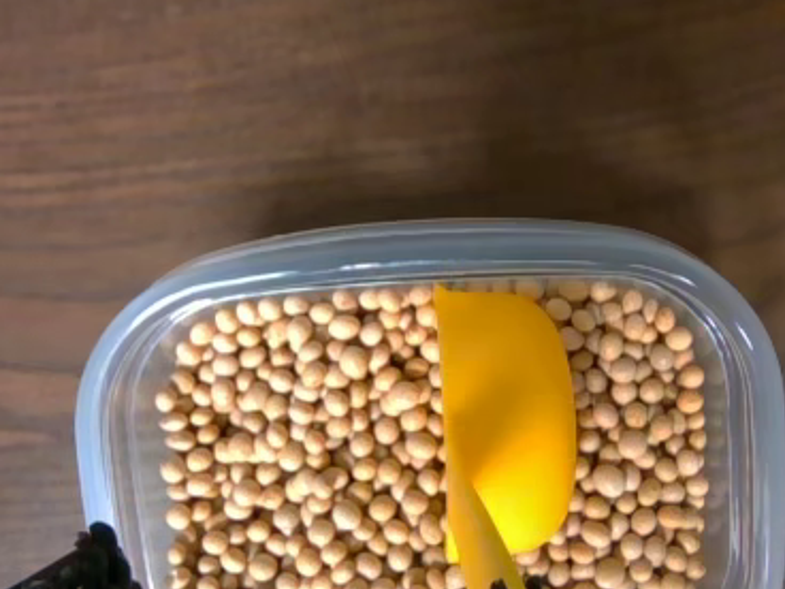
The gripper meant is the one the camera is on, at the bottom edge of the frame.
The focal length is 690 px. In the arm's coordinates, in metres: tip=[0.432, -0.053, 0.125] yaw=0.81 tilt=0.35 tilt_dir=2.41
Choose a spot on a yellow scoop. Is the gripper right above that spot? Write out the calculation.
Yellow scoop: at (504, 365)
Spot straight below the gripper: (461, 477)
Error right in the picture ≈ 0.010 m
Error up in the picture ≈ 0.023 m
Picture right, in the arm's axes = (cos(yaw), sin(yaw)) = (cos(0.81), sin(0.81)) = (0.689, 0.724)
Picture up, in the arm's axes = (-sin(yaw), cos(yaw)) = (-0.724, 0.689)
Move = error right × picture right + error up × picture up = 0.010 × (0.689, 0.724) + 0.023 × (-0.724, 0.689) = (-0.010, 0.023) m
Target = tip + move = (0.432, -0.053) + (-0.010, 0.023) = (0.422, -0.030) m
Distance to move = √((-0.010)² + 0.023²) = 0.025 m
Lined up (within 0.02 m)? 0.025 ≥ 0.02, so no
